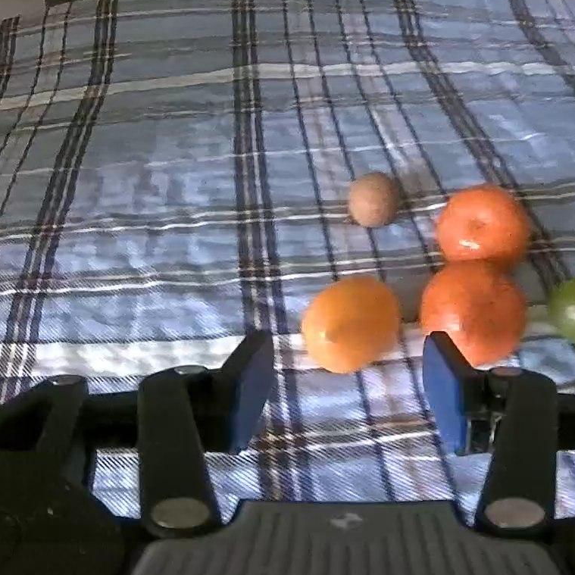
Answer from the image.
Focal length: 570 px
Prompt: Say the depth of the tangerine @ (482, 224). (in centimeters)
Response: about 22.3 cm

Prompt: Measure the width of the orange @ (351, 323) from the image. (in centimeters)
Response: about 3.6 cm

